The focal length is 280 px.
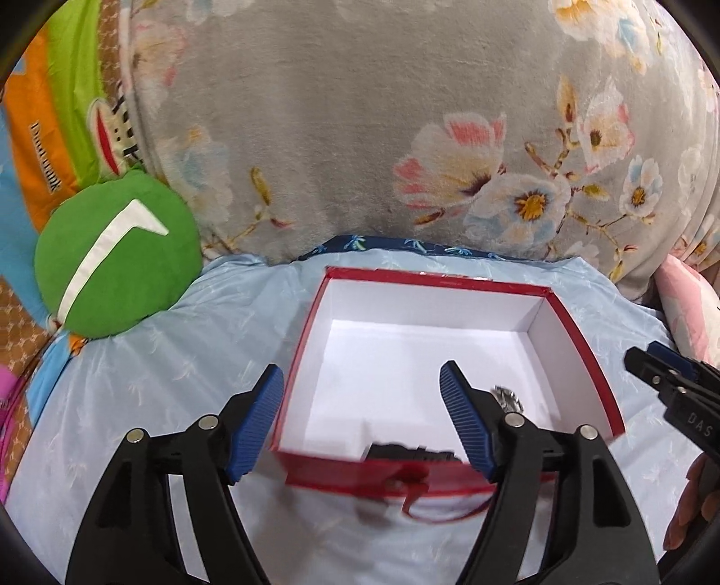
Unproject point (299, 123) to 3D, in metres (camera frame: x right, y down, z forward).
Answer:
(-0.088, -0.246, 0.345)

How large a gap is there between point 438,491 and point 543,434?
0.620 ft

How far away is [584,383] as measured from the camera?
23.4 cm

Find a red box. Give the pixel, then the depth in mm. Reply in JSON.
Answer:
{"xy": [581, 347], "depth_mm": 255}

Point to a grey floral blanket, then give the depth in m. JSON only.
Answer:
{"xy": [405, 135], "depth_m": 0.353}

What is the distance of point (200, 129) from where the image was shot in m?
0.34

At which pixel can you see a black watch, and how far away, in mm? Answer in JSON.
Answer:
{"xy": [405, 451], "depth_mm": 222}

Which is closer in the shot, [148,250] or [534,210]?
[148,250]

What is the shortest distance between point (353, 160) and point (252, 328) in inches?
11.40

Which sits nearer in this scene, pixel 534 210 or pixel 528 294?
pixel 528 294

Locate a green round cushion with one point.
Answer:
(113,265)

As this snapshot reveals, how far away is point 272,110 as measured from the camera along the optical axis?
0.33 m

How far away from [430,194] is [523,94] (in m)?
0.23

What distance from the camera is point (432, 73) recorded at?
0.909 feet

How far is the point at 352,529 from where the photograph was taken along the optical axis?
177 millimetres

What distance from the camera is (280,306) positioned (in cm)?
40.5

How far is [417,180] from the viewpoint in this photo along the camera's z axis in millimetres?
407

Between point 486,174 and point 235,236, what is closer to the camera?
point 486,174

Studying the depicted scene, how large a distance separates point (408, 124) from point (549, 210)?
312 millimetres

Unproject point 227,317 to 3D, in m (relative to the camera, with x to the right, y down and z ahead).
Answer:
(-0.200, 0.037, 0.385)

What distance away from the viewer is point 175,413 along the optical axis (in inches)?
9.92
